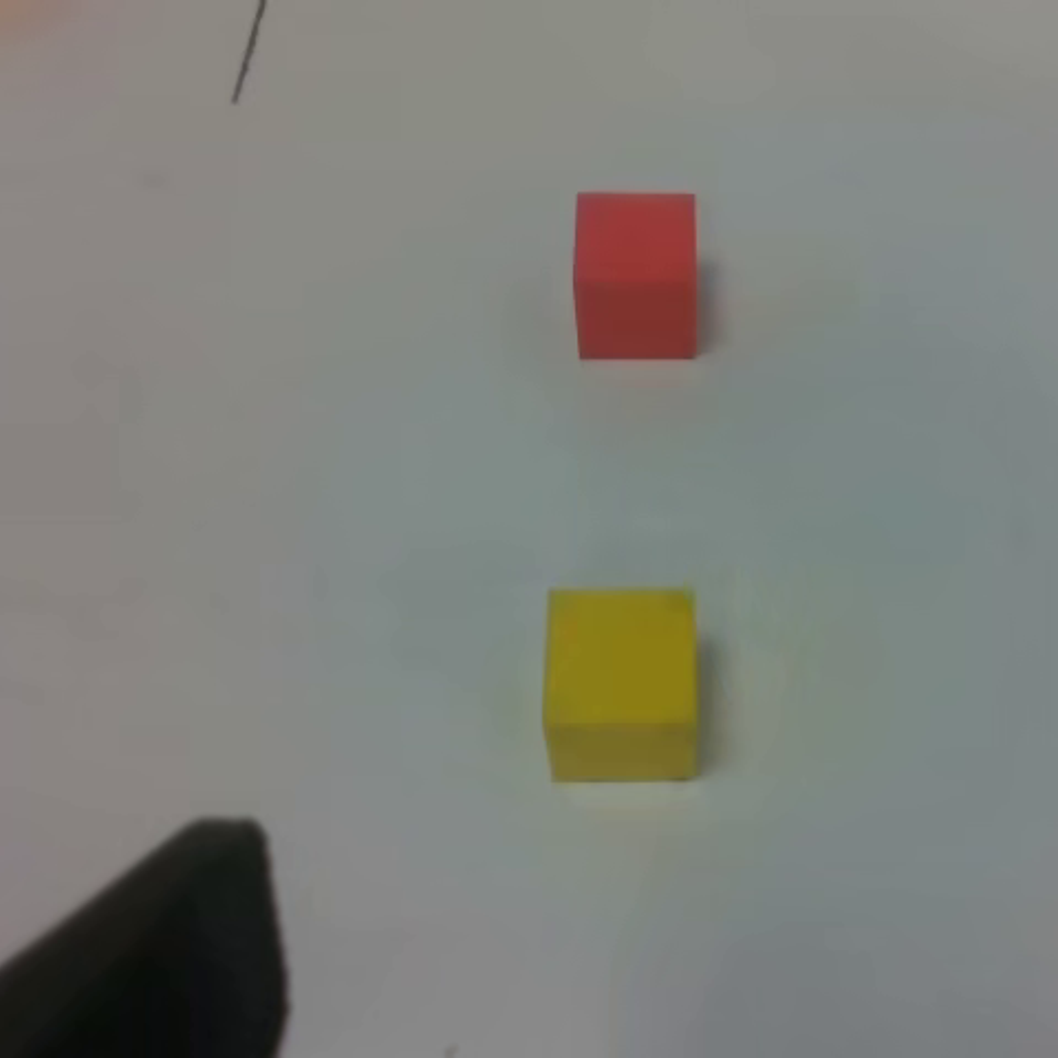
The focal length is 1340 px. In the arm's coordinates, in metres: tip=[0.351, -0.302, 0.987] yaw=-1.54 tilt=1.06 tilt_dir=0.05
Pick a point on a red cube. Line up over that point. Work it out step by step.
Red cube: at (635, 270)
Going straight down, the gripper lands: below the image
Offset right in the image: about -0.014 m
Offset up in the image: about 0.282 m
Image right, in the arm's axes = (cos(yaw), sin(yaw)) = (cos(-1.54), sin(-1.54)) = (0.031, -1.000)
Image up, in the arm's axes = (-sin(yaw), cos(yaw)) = (1.000, 0.031)
Move = offset right * image right + offset up * image up = -0.014 * (0.031, -1.000) + 0.282 * (1.000, 0.031) = (0.282, 0.023) m
Target = tip + move = (0.351, -0.302) + (0.282, 0.023) = (0.633, -0.279) m
Length of the move = sqrt(0.282^2 + 0.023^2) = 0.283 m
Lined up before moving (within 0.02 m)? 0.283 >= 0.02, so no
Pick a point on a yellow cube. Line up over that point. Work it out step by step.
Yellow cube: at (620, 682)
Going straight down, the gripper lands: below the image
Offset right in the image: about -0.019 m
Offset up in the image: about 0.135 m
Image right, in the arm's axes = (cos(yaw), sin(yaw)) = (cos(-1.54), sin(-1.54)) = (0.031, -1.000)
Image up, in the arm's axes = (-sin(yaw), cos(yaw)) = (1.000, 0.031)
Move = offset right * image right + offset up * image up = -0.019 * (0.031, -1.000) + 0.135 * (1.000, 0.031) = (0.134, 0.023) m
Target = tip + move = (0.351, -0.302) + (0.134, 0.023) = (0.485, -0.279) m
Length of the move = sqrt(0.134^2 + 0.023^2) = 0.136 m
Lined up before moving (within 0.02 m)? 0.136 >= 0.02, so no
